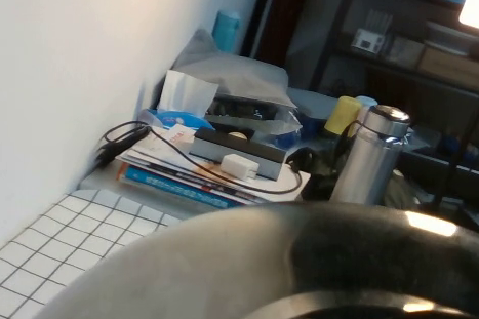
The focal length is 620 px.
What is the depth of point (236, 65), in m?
2.294
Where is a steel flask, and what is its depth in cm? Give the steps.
Location: (369, 157)
Opposite edges: (349, 149), (394, 165)
Apparent size = sqrt((394 - 349)^2 + (165 - 149)^2) = 48 px
Real size ≈ 10.9 cm
Distance from the camera = focal length * real size / apparent size = 620 * 10.9 / 48 = 140.8 cm
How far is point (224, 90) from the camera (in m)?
2.004
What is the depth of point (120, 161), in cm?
138.9
